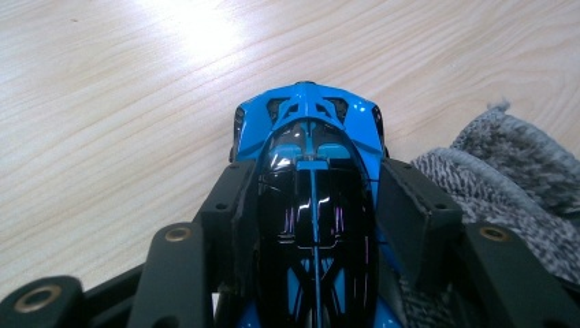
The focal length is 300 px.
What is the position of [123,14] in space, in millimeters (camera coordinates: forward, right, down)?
(210, -119, -107)

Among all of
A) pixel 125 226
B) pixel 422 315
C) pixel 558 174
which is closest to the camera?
pixel 422 315

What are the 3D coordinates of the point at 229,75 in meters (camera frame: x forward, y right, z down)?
(0.180, -0.037, -0.054)

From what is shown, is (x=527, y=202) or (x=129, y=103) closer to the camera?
(x=527, y=202)

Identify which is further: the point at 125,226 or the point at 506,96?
the point at 506,96

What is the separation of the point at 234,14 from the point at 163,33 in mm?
51

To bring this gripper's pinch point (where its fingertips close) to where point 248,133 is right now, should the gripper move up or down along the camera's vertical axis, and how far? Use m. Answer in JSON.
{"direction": "up", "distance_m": 0.020}

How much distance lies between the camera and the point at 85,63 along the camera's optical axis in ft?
0.61

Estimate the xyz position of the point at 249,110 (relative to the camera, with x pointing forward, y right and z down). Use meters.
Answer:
(0.128, -0.018, -0.023)

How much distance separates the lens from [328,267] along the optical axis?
8.0 centimetres

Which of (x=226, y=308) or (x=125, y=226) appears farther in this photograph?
(x=125, y=226)

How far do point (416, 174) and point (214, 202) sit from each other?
5.4cm

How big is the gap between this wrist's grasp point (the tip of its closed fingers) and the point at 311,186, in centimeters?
2.5

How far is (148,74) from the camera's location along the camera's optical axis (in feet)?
0.59

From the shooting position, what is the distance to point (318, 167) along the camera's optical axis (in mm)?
93

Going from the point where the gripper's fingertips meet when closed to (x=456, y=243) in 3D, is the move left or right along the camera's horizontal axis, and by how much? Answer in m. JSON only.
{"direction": "right", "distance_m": 0.027}

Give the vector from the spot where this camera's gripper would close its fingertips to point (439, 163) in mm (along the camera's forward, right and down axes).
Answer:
(1, 48, -8)

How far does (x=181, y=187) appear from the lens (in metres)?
0.14

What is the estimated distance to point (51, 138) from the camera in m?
0.16

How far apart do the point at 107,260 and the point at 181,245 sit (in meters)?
0.09

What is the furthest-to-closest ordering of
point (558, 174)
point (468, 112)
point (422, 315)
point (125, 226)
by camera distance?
point (468, 112) → point (125, 226) → point (558, 174) → point (422, 315)

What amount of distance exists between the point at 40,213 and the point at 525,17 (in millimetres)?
321

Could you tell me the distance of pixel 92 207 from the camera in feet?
0.45

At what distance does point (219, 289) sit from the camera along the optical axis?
0.07 meters

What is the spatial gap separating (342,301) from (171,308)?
0.151ft

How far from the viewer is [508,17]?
211 mm

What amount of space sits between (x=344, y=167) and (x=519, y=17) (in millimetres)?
215
